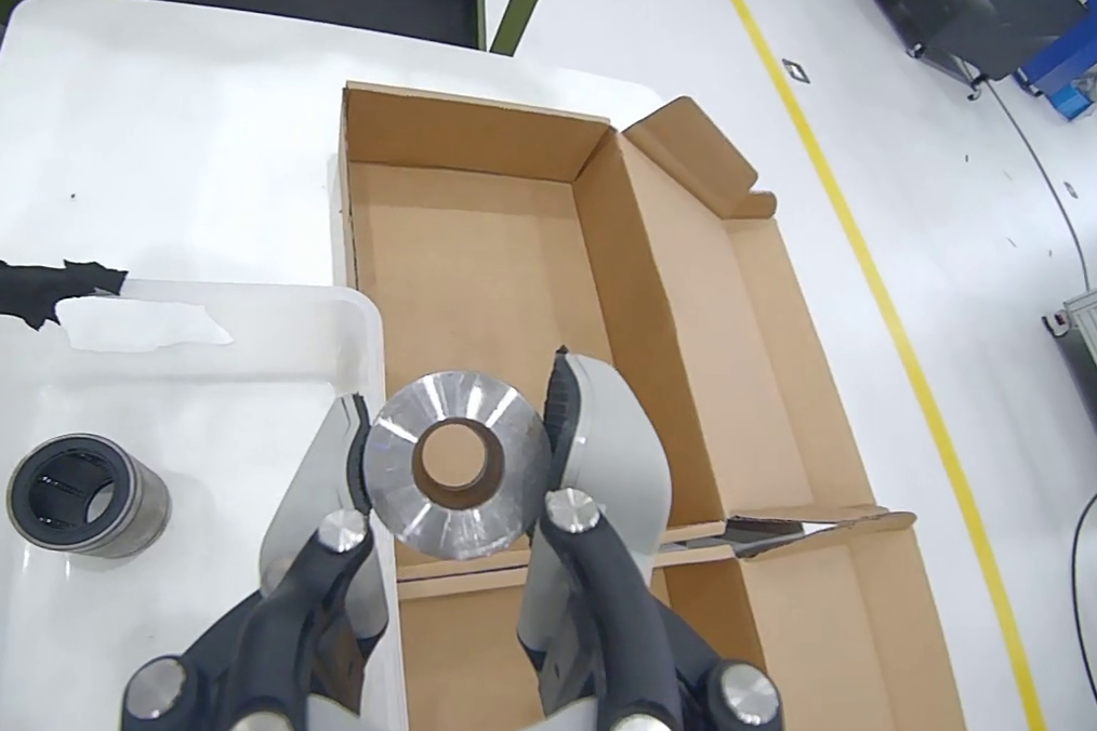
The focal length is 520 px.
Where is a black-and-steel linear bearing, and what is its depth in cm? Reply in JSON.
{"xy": [89, 497], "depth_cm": 25.9}
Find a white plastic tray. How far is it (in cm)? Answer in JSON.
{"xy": [158, 308], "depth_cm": 24.7}
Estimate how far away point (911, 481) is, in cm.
138.7
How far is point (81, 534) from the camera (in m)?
0.220
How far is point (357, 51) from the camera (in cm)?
45.0
